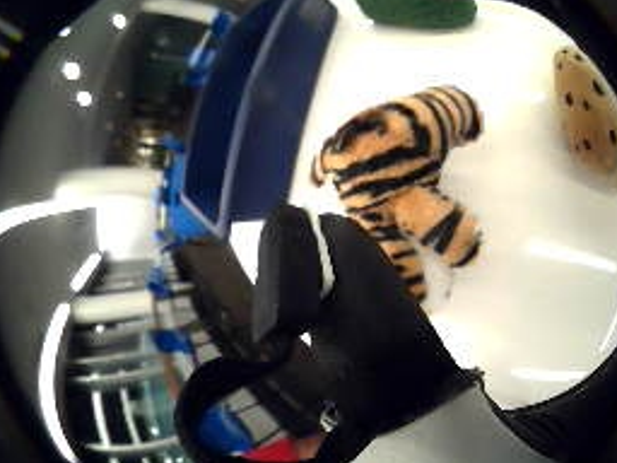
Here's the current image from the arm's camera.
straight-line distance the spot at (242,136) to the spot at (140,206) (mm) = 4945
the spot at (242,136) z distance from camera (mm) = 154
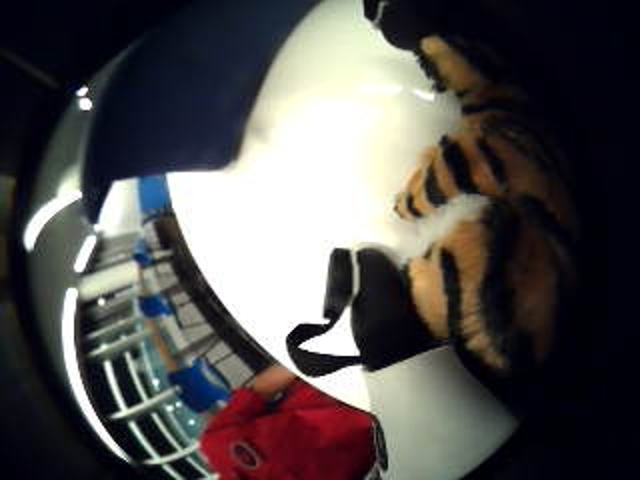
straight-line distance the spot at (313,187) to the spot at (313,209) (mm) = 13
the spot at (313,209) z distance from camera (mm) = 90
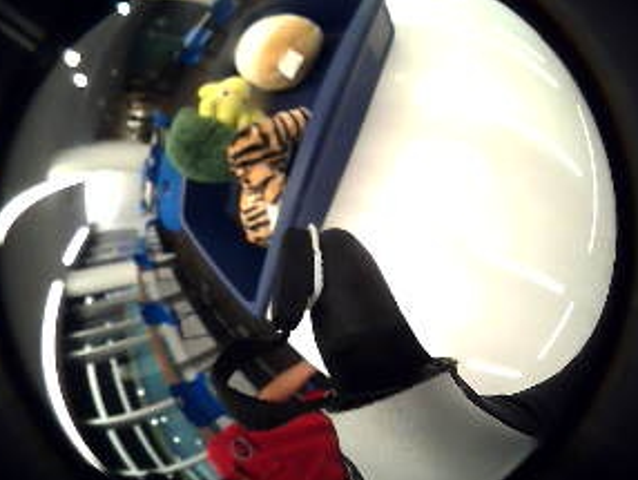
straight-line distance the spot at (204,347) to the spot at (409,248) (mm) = 2215
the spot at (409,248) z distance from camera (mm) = 181
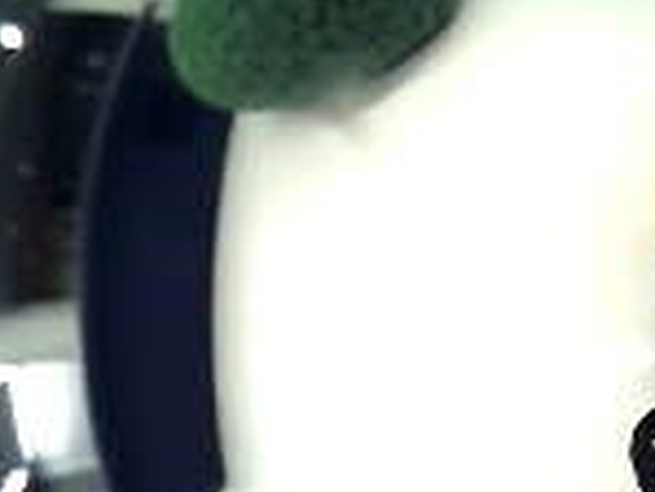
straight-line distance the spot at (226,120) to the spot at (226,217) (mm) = 76
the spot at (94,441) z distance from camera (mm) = 180
